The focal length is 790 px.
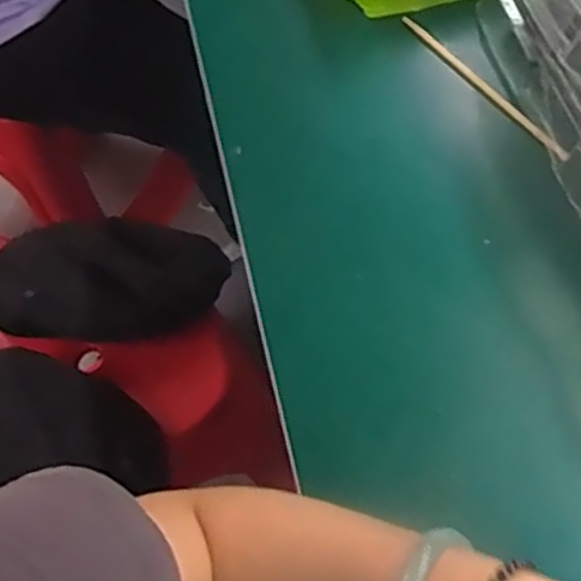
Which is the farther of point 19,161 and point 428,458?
point 19,161

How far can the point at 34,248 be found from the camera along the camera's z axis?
0.839 m

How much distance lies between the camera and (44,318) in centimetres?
85.4

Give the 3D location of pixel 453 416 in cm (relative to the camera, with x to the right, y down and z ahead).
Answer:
(10.3, 7.9, 49.2)

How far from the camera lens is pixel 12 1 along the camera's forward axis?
87.7 centimetres

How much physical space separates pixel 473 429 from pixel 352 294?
0.120 metres

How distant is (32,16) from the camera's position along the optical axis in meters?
0.887

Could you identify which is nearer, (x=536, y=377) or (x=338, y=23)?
(x=536, y=377)

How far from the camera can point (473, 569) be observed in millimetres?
345

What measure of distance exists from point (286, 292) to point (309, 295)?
1.5cm

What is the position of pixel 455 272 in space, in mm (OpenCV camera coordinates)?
(116, -13, 545)

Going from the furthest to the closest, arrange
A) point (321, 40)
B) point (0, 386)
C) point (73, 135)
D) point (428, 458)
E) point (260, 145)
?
1. point (73, 135)
2. point (0, 386)
3. point (321, 40)
4. point (260, 145)
5. point (428, 458)

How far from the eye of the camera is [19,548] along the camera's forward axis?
0.904ft

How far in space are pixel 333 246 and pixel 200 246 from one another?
0.308 meters

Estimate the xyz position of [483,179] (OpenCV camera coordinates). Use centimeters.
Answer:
(15.0, -8.7, 60.4)

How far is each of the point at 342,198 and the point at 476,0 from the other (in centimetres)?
21.4

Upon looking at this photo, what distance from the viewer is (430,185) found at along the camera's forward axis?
593mm

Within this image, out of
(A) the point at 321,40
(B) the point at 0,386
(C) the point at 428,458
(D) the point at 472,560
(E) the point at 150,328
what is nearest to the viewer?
(D) the point at 472,560

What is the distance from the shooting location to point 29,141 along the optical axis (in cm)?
115.3

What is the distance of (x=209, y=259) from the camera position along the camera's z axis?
836 mm

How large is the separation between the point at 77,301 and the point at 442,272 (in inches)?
17.76

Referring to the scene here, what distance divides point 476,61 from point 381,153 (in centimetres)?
11.8

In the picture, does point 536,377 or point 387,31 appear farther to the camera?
point 387,31
